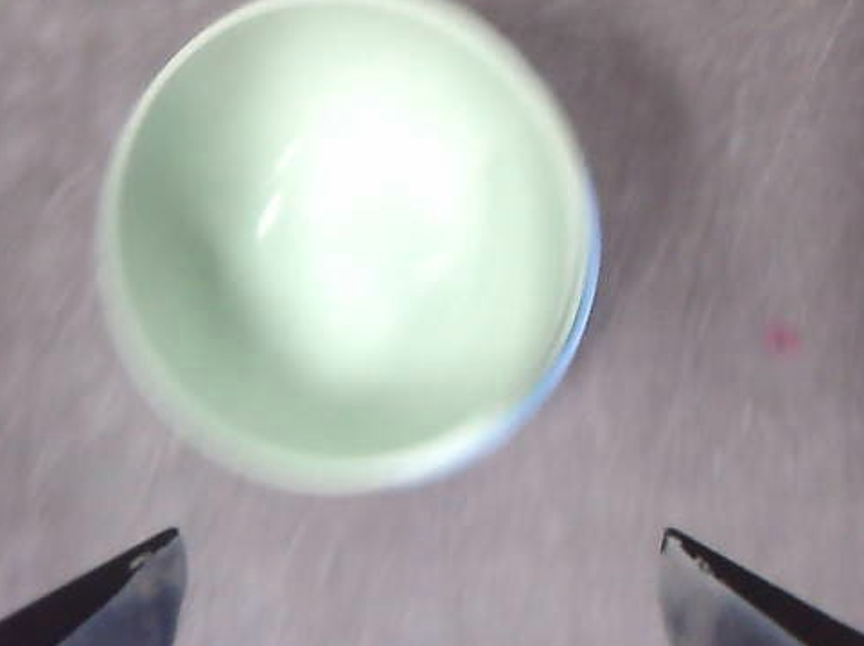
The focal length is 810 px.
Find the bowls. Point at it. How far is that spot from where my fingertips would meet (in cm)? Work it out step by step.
Where the fingertips would meet: at (423, 550), depth ≈ 13.4 cm
Bowls: at (347, 234), depth ≈ 30.3 cm
Ahead = object depth - fingertip depth = 30.3 - 13.4 = 16.9 cm
Right of the fingertips ≈ -2.8 cm
Down from the fingertips ≈ -8.6 cm
Straight-line distance = √(ahead² + right² + down²) = √(16.9² + (-2.8)² + (-8.6)²) = 19.2 cm
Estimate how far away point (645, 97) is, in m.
0.278
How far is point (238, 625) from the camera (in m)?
0.311
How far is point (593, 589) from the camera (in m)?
0.269
